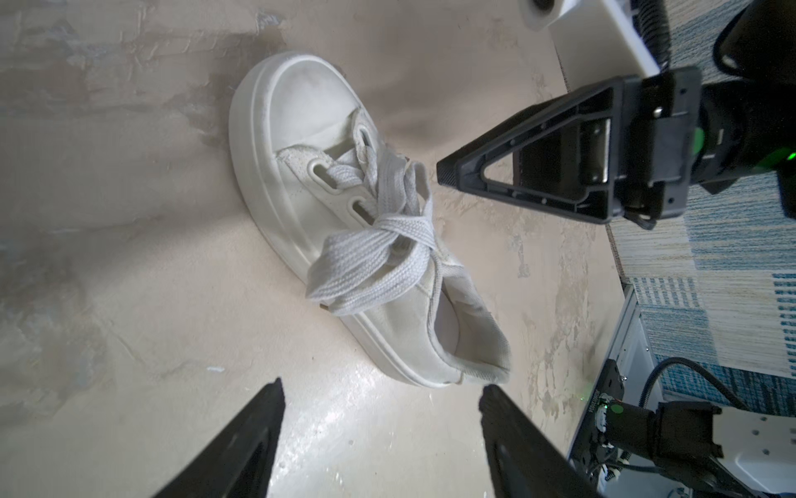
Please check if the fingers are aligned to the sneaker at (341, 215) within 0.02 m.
no
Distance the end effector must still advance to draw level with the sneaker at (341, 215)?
about 3.6 in
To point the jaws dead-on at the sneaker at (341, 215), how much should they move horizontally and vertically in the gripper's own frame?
left: 0.9 in / up: 1.1 in
